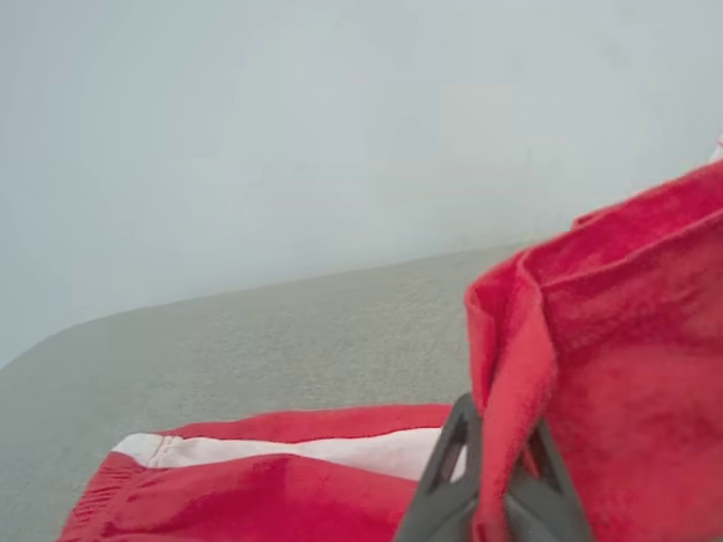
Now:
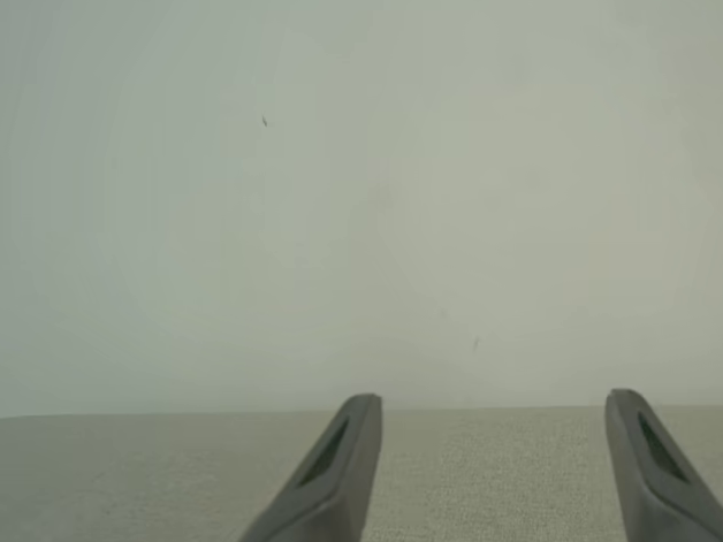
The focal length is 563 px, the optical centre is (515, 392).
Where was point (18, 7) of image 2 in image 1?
out of view
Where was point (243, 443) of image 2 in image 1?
[307, 314]
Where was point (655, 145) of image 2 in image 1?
out of view
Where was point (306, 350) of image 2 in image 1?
[364, 198]
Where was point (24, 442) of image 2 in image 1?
[105, 344]
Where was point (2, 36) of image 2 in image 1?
out of view
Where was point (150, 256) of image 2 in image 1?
[176, 119]
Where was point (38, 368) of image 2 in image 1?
[115, 266]
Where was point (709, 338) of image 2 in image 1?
out of view
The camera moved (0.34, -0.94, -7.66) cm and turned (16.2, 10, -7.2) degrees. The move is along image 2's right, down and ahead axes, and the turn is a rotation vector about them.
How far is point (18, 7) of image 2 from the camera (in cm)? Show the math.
Match in image 1: out of view, so can't triangulate
Depth ~ 54.8 cm
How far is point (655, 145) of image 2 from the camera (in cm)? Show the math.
Match in image 1: out of view, so can't triangulate
Depth ~ 51.7 cm
